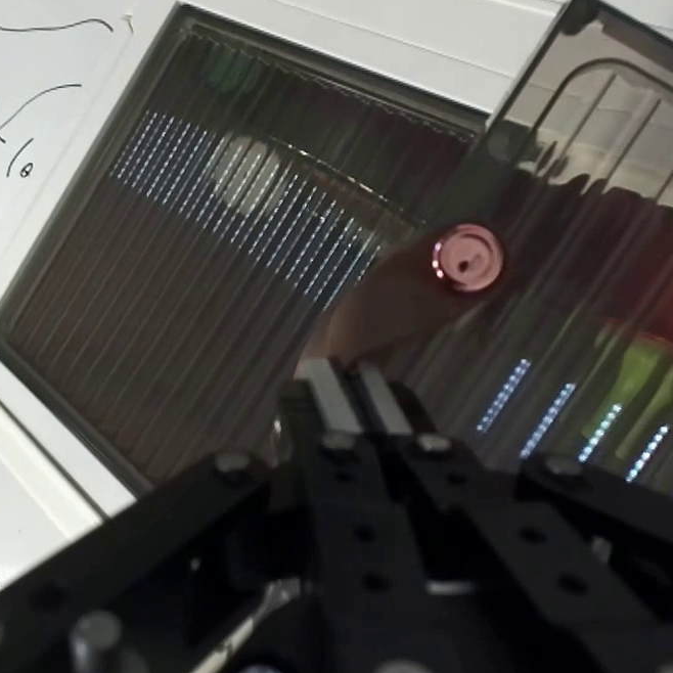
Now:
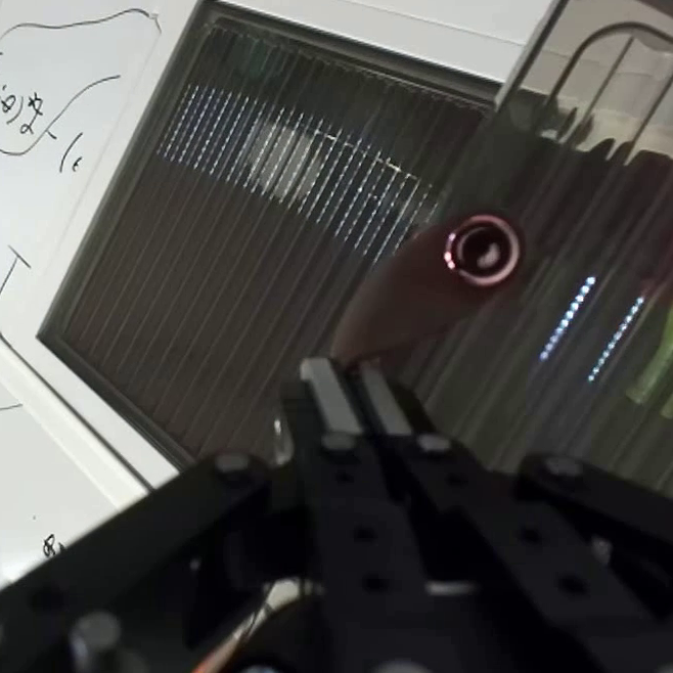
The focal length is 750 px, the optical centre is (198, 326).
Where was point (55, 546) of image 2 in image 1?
out of view
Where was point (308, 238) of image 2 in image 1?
[273, 256]
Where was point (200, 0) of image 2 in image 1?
[177, 5]
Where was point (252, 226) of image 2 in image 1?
[215, 239]
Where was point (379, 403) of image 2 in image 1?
on the gripper
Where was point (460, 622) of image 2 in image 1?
on the gripper
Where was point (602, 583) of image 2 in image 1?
on the gripper
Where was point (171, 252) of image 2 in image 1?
[128, 260]
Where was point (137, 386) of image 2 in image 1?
[83, 398]
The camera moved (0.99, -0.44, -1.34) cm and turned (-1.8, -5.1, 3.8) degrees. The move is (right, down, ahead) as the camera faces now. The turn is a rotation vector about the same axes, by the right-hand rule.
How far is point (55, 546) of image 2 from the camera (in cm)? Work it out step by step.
Same point in image 1: out of view, so can't triangulate
Depth by eye ≈ 80.8 cm
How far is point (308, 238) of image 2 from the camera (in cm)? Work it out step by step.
Same point in image 1: (273, 256)
Lens distortion: small
Corrected for the turn = (273, 256) rotated by (1.8, 5.1, -3.8) degrees = (336, 224)
Shift in x = 336 - 308 = 28 px
Pixels from centre = 336 - 198 = 138 px
Depth = (focal length * move right - pixels from centre * move ahead) / shift = (750 * 0.99 - 138 * (-1.34)) / 28 = (742.5 - (-184.92)) / 28 = 927.42 / 28 = 33.1 cm
